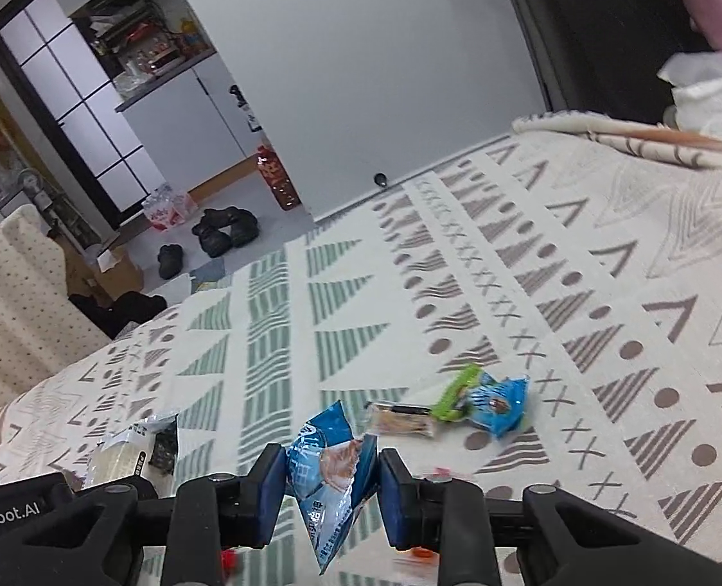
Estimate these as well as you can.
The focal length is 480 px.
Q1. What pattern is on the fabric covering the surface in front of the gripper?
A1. Striped triangles, dots and crosses

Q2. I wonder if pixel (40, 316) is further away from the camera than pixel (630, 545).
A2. Yes

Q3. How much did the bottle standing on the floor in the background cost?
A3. I can't tell what the bottle cost from a photo.

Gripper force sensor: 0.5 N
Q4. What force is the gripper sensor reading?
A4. The gripper force sensor reads 0.5 N.

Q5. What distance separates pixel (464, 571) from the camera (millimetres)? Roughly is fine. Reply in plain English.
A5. In this image, the depth of pixel (464, 571) is roughly 62 millimeters.

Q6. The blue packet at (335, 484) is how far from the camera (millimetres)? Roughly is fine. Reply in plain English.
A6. Along the camera's viewing axis, the blue packet at (335, 484) is 124 millimeters out.

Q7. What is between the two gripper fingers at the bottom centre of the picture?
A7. It is a small blue and white wrapped packet.

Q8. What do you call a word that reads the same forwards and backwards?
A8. A word that reads the same in both directions is called a palindrome.

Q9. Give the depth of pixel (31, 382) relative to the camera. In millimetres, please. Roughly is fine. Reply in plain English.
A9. Pixel (31, 382) lies at roughly 849 millimeters from the camera.

